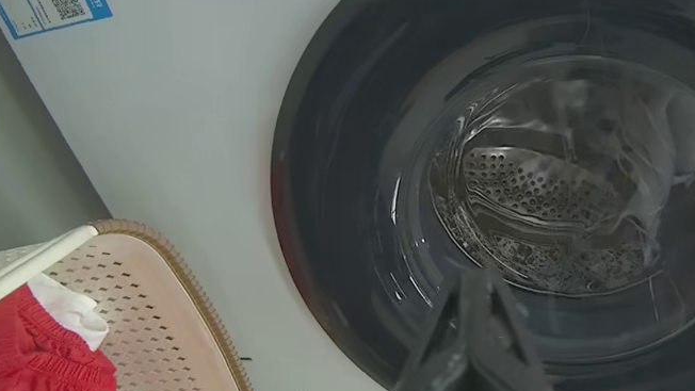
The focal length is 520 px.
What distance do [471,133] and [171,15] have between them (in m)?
0.25

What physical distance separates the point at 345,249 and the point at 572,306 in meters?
0.23

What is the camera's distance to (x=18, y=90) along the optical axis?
55.1cm

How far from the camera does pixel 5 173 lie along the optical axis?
0.53 meters

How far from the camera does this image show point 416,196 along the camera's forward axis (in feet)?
1.54

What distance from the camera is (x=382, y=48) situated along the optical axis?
0.39 metres

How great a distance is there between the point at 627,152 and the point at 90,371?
1.629 ft

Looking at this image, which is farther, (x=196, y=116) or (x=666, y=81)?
(x=196, y=116)

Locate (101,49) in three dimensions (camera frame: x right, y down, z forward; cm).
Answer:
(-19.4, -11.6, 48.7)

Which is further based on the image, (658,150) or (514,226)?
(514,226)

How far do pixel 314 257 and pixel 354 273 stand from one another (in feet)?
0.12

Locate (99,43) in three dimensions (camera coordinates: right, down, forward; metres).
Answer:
(-0.195, -0.120, 0.485)

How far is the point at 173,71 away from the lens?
47.4cm

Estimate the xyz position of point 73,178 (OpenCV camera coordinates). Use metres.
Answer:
(-0.264, -0.013, 0.581)

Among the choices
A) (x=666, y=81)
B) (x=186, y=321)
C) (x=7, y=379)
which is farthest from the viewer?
(x=186, y=321)

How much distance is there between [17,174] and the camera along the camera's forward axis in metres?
0.54

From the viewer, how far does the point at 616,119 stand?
1.300 feet

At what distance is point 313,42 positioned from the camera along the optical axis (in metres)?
0.40

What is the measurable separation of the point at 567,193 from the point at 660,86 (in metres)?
0.13

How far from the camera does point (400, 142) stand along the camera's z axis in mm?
436

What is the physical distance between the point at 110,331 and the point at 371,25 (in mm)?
368

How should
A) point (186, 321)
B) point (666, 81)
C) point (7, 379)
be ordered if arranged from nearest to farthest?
point (666, 81), point (7, 379), point (186, 321)

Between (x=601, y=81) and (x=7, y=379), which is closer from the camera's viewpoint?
(x=601, y=81)
